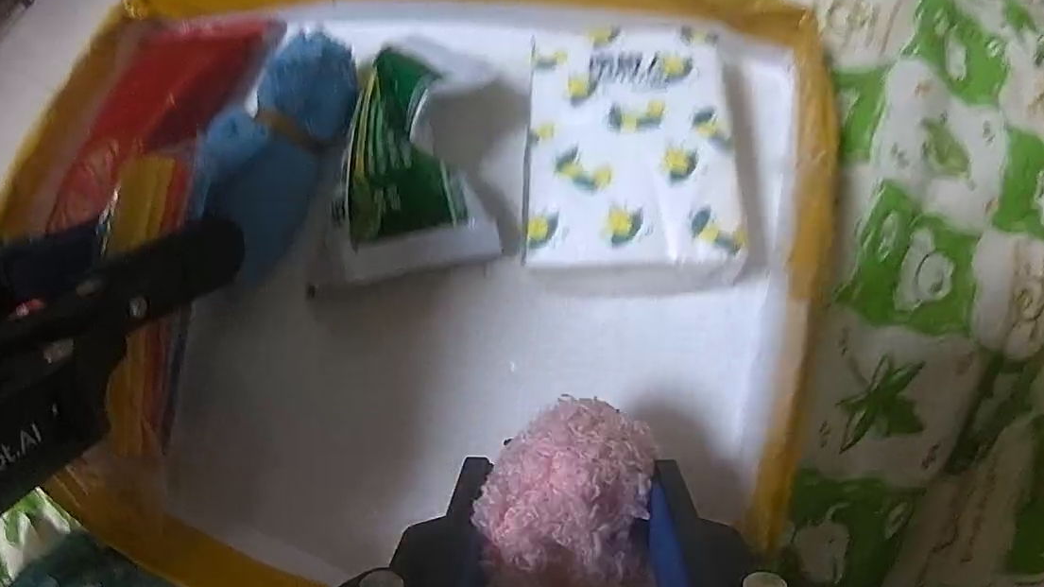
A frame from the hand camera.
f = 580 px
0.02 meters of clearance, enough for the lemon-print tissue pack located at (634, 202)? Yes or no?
no

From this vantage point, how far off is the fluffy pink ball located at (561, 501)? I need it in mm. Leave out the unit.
96

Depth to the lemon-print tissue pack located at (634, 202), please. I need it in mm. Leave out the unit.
137

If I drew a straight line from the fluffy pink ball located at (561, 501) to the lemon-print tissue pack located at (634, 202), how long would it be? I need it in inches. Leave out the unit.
2.9

